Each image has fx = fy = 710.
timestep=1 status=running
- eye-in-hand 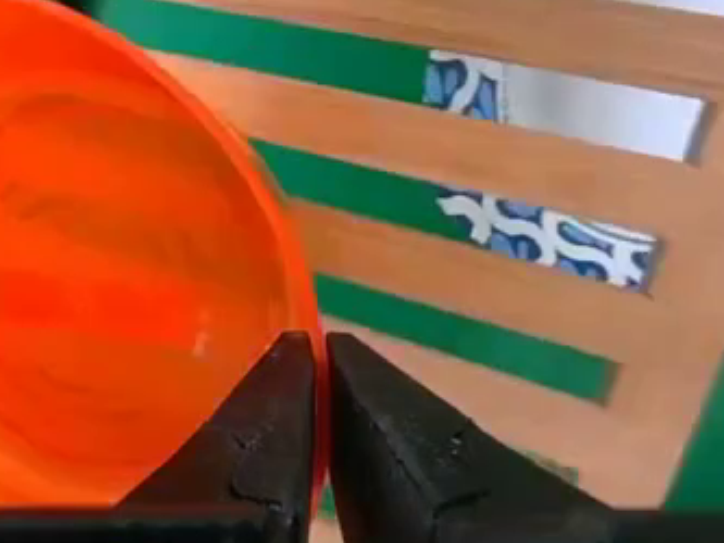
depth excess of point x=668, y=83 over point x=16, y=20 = 3.0 cm.
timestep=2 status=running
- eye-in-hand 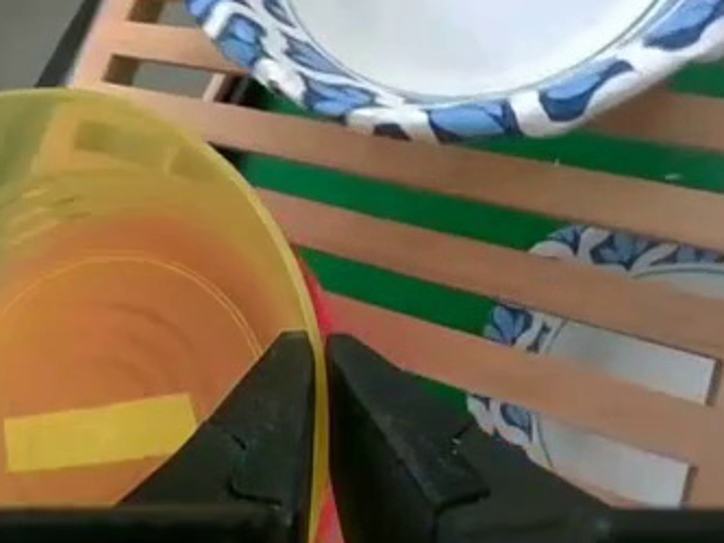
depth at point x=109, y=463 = 14.8 cm.
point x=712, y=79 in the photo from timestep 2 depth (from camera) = 21.5 cm.
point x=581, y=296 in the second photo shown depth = 20.1 cm.
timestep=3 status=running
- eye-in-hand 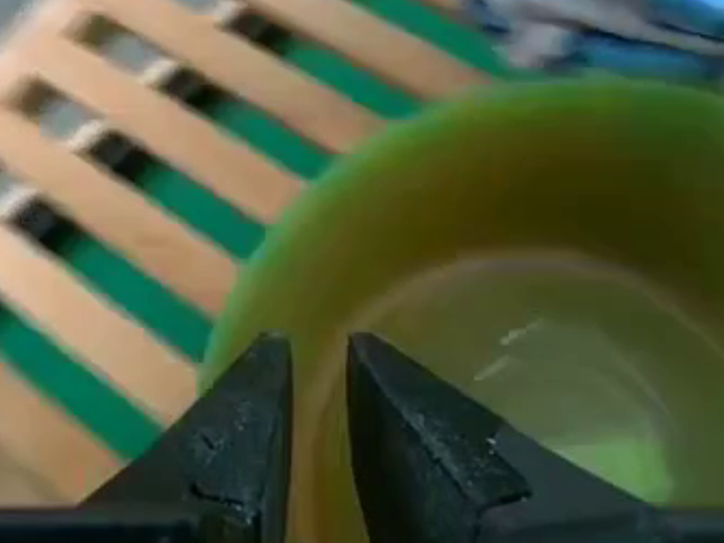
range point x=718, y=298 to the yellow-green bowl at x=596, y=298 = 2.4 cm.
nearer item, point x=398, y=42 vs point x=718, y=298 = Point x=718, y=298.
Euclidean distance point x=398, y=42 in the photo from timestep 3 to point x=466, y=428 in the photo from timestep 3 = 14.1 cm.
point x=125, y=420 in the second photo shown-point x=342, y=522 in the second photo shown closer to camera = Point x=342, y=522 in the second photo shown.
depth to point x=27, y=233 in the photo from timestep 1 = 14.3 cm.
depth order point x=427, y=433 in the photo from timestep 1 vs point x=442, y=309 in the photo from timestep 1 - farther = Point x=442, y=309 in the photo from timestep 1.
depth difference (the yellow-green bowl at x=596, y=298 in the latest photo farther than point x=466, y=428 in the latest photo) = 9.3 cm.
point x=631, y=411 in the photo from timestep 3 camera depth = 16.3 cm.
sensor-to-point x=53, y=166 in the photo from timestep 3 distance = 17.9 cm.
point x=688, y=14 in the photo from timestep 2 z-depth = 16.6 cm.
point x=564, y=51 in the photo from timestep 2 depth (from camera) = 21.1 cm.
